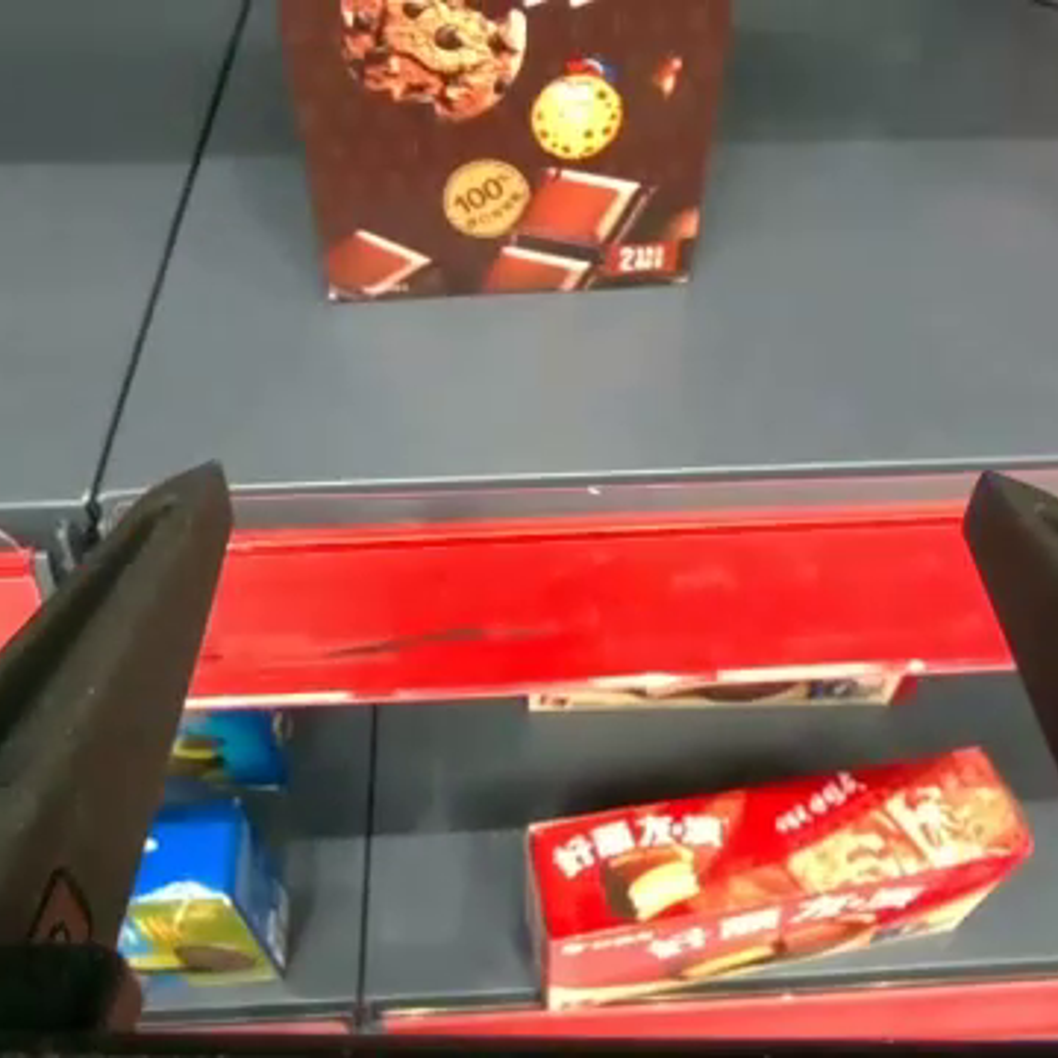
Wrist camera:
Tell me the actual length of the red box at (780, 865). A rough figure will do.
That's around 23 centimetres.
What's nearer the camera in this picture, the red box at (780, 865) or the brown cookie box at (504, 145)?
The brown cookie box is closer.
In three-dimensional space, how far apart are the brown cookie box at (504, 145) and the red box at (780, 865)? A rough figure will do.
About 35 centimetres apart.
